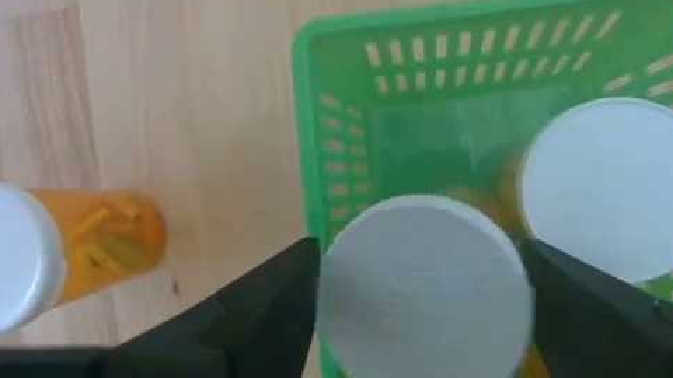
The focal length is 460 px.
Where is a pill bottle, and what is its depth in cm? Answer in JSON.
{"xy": [424, 291], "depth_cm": 8.8}
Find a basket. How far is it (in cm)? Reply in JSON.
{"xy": [351, 67], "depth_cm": 14.4}
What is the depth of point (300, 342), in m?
0.092
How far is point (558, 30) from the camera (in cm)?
13.5
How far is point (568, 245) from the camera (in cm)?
10.9
